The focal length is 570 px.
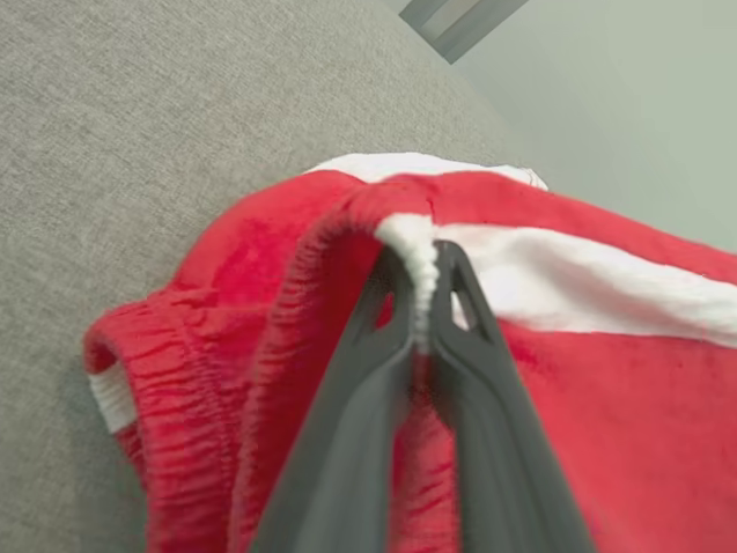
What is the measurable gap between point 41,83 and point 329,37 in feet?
0.530

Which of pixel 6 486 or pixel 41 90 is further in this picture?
pixel 41 90

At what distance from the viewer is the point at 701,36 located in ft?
2.125

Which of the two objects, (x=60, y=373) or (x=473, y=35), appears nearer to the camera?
(x=60, y=373)

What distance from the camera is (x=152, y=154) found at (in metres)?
0.192

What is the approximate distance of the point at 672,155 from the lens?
79.3 cm

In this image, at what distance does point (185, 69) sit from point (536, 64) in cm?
60.8

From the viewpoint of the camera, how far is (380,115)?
293 millimetres

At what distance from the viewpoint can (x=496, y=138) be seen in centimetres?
39.2

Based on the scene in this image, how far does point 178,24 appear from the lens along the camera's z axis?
0.733 feet

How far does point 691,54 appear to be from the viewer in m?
0.668

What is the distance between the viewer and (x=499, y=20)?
674 mm

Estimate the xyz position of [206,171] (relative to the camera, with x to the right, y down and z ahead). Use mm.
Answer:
(-58, -38, 203)

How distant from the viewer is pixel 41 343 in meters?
0.151

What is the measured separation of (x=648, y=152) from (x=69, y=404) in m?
0.833

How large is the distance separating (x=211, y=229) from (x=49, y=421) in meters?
0.069

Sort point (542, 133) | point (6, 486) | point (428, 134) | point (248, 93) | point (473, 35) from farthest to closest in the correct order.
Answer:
point (542, 133) → point (473, 35) → point (428, 134) → point (248, 93) → point (6, 486)

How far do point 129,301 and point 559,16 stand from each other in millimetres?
663

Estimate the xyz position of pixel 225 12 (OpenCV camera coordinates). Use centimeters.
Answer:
(-6.4, -11.7, 24.6)

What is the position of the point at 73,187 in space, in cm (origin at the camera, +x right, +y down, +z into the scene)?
(-8.7, -2.6, 17.0)

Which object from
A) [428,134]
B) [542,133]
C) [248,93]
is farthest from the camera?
[542,133]

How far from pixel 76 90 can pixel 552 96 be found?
68.4 centimetres

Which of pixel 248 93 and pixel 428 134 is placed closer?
pixel 248 93
